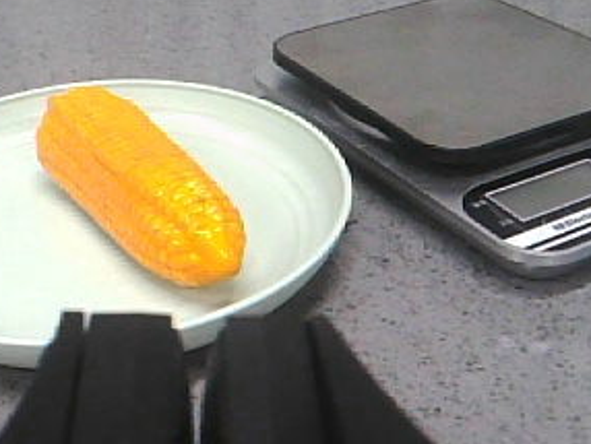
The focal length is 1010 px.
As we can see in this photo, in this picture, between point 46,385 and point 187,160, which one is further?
point 187,160

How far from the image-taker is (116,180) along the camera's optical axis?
374 mm

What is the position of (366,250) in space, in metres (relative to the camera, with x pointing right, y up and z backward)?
(0.028, -0.011, -0.401)

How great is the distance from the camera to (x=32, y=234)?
405 mm

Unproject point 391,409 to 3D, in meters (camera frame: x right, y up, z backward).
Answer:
(0.009, -0.017, -0.096)

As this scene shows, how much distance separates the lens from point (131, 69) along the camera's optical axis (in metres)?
0.56

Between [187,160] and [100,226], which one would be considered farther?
[100,226]

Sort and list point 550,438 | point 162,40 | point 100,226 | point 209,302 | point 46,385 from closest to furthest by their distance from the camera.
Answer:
1. point 46,385
2. point 550,438
3. point 209,302
4. point 100,226
5. point 162,40

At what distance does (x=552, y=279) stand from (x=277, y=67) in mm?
181

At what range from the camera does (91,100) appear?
16.22 inches

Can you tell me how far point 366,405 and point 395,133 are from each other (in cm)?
32.5

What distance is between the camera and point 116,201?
37.4cm

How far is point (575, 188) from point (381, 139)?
0.263 ft

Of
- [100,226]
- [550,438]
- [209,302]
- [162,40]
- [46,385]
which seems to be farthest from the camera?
[162,40]

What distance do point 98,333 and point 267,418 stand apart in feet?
0.07

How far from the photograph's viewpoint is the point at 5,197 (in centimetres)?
42.5

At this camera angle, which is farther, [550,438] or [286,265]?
[286,265]

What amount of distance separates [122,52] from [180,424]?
509 millimetres

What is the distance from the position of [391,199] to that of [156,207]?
11.8 centimetres

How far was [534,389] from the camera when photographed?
0.34 metres

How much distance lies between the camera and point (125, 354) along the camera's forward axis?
0.340 feet

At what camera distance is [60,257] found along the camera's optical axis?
0.39 metres

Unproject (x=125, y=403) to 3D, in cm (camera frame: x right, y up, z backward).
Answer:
(-1.6, -1.7, -9.5)
